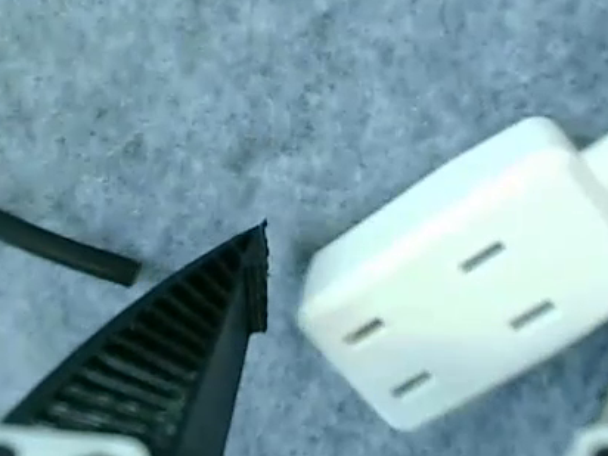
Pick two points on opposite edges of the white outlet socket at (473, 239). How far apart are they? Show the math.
Real span ≈ 3.2 cm
Endpoints: (430, 174), (551, 356)
Span in the image = √((551 - 430)² + (356 - 174)²) = 219 px
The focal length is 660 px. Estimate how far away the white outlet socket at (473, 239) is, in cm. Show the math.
Depth = focal length × real span / span in the image = 660 × 3.2 / 219 = 9.6 cm
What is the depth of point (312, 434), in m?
0.14
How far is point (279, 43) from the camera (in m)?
0.11
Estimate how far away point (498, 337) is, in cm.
10.0
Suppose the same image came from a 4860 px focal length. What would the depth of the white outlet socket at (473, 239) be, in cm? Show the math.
Depth = focal length × real span / span in the image = 4860 × 3.2 / 219 = 71.0 cm
